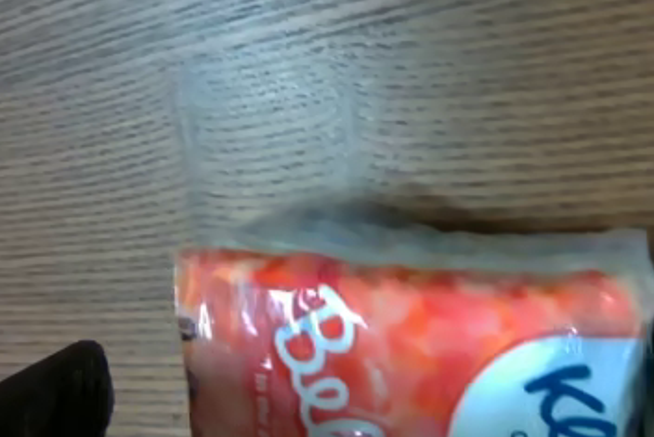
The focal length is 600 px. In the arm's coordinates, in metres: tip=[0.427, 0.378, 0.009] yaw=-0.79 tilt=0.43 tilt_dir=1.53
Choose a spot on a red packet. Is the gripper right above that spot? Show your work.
Red packet: at (366, 320)
Spot straight below the gripper: (397, 372)
Gap right in the image ≈ 0.001 m
Gap up in the image ≈ 0.013 m
Image right, in the arm's axes = (cos(yaw), sin(yaw)) = (cos(-0.79), sin(-0.79)) = (0.704, -0.710)
Image up, in the arm's axes = (-sin(yaw), cos(yaw)) = (0.710, 0.704)
Move = gap right * image right + gap up * image up = 0.001 * (0.704, -0.710) + 0.013 * (0.710, 0.704) = (0.010, 0.008) m
Target = tip + move = (0.427, 0.378) + (0.010, 0.008) = (0.437, 0.386) m
Distance to move = sqrt(0.010^2 + 0.008^2) = 0.013 m
Lined up (within 0.02 m)? 0.013 < 0.02, so yes
